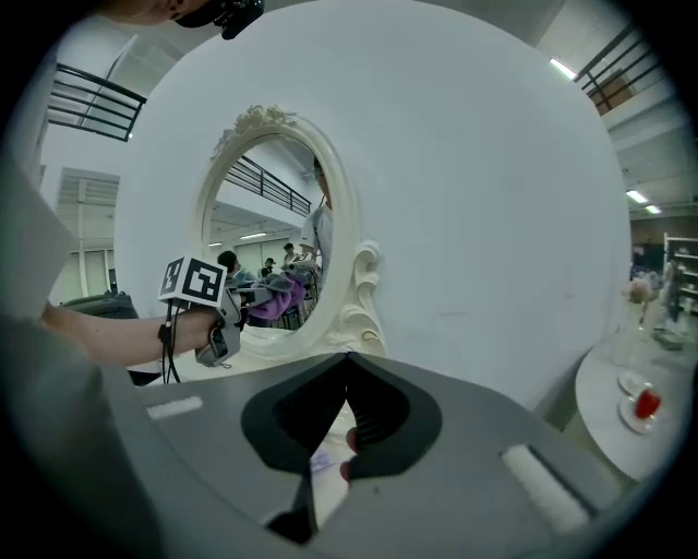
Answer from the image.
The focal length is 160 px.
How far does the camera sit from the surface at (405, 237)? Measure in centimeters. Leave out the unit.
30.9
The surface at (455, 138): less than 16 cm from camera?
no
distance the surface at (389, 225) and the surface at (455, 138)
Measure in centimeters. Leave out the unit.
25.8
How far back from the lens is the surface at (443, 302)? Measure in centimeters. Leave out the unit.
31.8
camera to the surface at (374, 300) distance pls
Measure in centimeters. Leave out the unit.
33.4
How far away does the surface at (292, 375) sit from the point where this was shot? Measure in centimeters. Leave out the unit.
7.3
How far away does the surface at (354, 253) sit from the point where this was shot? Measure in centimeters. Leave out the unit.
31.2
